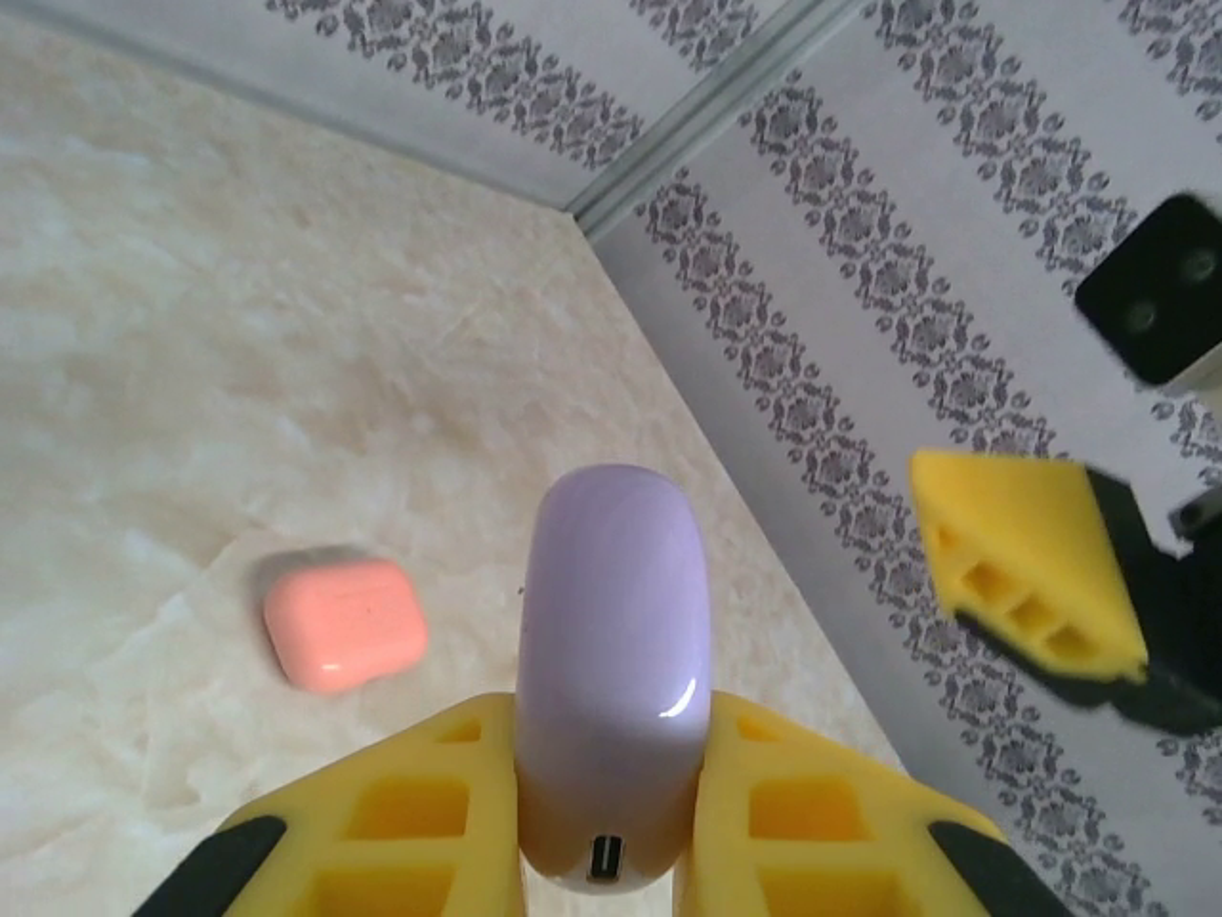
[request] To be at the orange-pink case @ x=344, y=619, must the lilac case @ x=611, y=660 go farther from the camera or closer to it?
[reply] farther
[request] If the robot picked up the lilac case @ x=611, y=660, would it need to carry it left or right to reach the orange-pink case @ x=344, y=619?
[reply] left
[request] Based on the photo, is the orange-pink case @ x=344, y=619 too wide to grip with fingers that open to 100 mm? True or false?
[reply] false
